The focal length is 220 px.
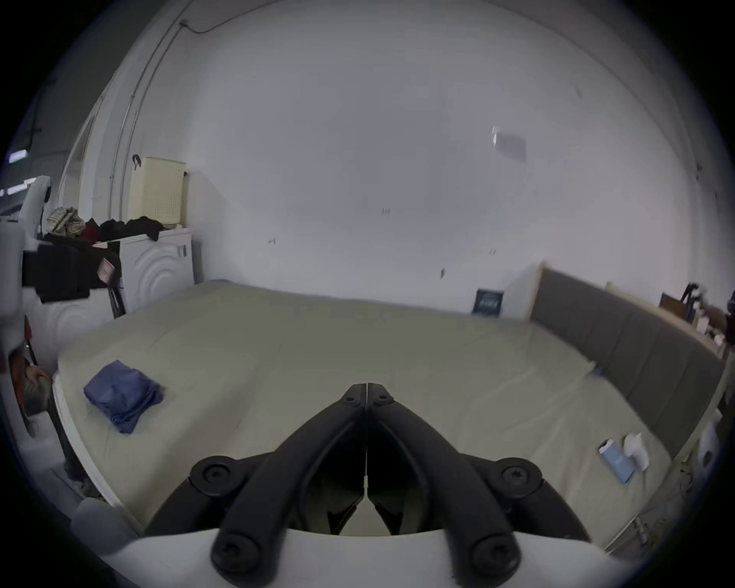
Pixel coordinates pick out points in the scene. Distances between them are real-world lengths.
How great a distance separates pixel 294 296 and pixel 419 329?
0.65 metres

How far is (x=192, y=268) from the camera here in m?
1.16

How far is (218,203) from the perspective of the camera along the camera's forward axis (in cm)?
115.3

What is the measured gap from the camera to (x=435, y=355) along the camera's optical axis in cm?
65.6

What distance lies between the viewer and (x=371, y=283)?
1183mm

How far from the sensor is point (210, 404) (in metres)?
0.35

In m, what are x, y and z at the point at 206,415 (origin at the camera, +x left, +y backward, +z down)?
(0.336, -0.325, 0.252)

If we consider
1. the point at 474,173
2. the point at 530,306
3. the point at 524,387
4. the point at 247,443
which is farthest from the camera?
the point at 530,306

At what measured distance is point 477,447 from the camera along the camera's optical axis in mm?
328

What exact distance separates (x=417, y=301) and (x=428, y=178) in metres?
0.66

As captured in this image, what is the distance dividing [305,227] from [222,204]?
2.133ft

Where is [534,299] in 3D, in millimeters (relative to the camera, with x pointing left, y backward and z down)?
(-950, -1001, 31)

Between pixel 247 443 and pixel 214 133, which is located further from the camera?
pixel 214 133

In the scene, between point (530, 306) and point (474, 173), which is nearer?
point (474, 173)

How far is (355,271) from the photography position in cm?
117.8

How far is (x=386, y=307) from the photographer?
1081 mm

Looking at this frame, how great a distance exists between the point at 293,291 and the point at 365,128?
101.8 cm

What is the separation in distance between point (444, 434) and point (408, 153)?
3.900 feet

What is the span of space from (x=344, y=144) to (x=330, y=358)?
1068mm

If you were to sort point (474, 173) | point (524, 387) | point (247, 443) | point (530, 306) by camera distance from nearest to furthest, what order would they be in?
point (247, 443) < point (524, 387) < point (474, 173) < point (530, 306)

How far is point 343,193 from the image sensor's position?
1071 mm

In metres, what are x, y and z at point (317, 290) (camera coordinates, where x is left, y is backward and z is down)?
(0.291, -1.230, -0.021)

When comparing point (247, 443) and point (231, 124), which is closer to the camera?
point (247, 443)
